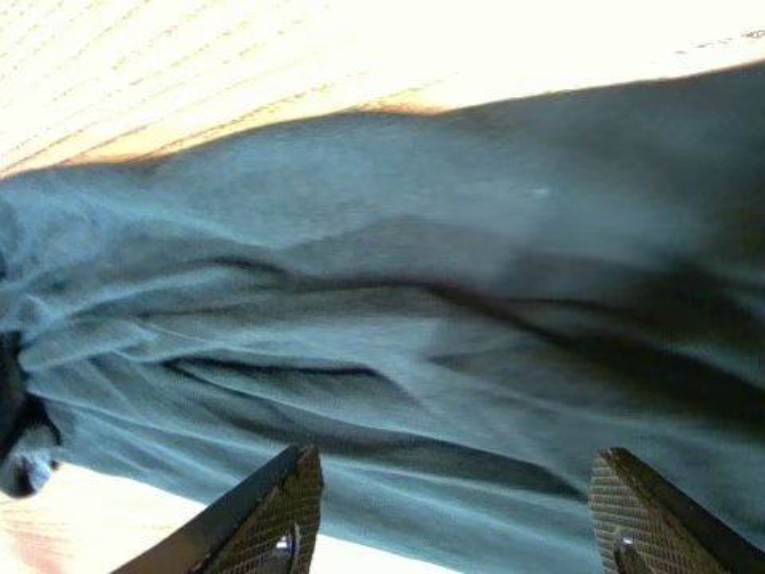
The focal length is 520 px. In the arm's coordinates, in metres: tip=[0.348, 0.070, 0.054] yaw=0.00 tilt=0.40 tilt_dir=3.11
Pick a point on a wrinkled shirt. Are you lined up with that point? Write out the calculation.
Wrinkled shirt: pixel (475, 287)
Spot straight below the gripper: (538, 331)
Gap right in the picture ~ -0.021 m
Gap up in the picture ~ 0.007 m
Picture right, in the arm's axes = (cos(yaw), sin(yaw)) = (cos(0.00), sin(0.00)) = (1.000, 0.000)
Picture up, in the arm's axes = (-sin(yaw), cos(yaw)) = (0.000, 1.000)
Move = gap right * picture right + gap up * picture up = -0.021 * (1.000, 0.000) + 0.007 * (0.000, 1.000) = (-0.021, 0.007) m
Goal = tip + move = (0.348, 0.070) + (-0.021, 0.007) = (0.327, 0.077) m
Length of the move = sqrt((-0.021)**2 + 0.007**2) = 0.022 m
Lined up (within 0.02 m)? 0.022 >= 0.02, so no
